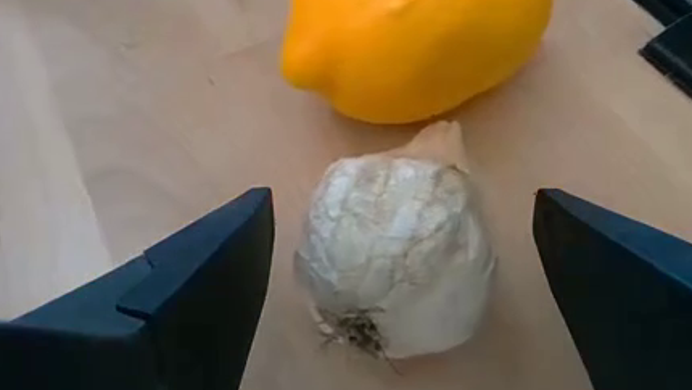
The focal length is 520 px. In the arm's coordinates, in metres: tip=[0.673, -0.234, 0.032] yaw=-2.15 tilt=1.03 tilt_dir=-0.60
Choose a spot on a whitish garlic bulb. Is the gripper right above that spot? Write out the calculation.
Whitish garlic bulb: pixel (396, 257)
Spot straight below the gripper: (409, 220)
Gap right in the image ≈ -0.005 m
Gap up in the image ≈ -0.015 m
Image right, in the arm's axes = (cos(yaw), sin(yaw)) = (cos(-2.15), sin(-2.15)) = (-0.547, -0.837)
Image up, in the arm's axes = (-sin(yaw), cos(yaw)) = (0.837, -0.547)
Move = gap right × image right + gap up × image up = -0.005 × (-0.547, -0.837) + (-0.015) × (0.837, -0.547) = (-0.010, 0.012) m
New position = tip + move = (0.673, -0.234) + (-0.010, 0.012) = (0.663, -0.222) m
Length of the move = √((-0.010)² + 0.012²) = 0.016 m
Lined up (within 0.02 m)? 0.016 < 0.02, so yes
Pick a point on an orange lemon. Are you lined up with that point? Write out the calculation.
Orange lemon: pixel (417, 5)
Spot straight below the gripper: (409, 220)
Gap right in the image ≈ 0.001 m
Gap up in the image ≈ 0.039 m
Image right, in the arm's axes = (cos(yaw), sin(yaw)) = (cos(-2.15), sin(-2.15)) = (-0.547, -0.837)
Image up, in the arm's axes = (-sin(yaw), cos(yaw)) = (0.837, -0.547)
Move = gap right × image right + gap up × image up = 0.001 × (-0.547, -0.837) + 0.039 × (0.837, -0.547) = (0.032, -0.022) m
New position = tip + move = (0.673, -0.234) + (0.032, -0.022) = (0.705, -0.256) m
Length of the move = √(0.032² + (-0.022)²) = 0.039 m
Lined up (within 0.02 m)? 0.039 ≥ 0.02, so no
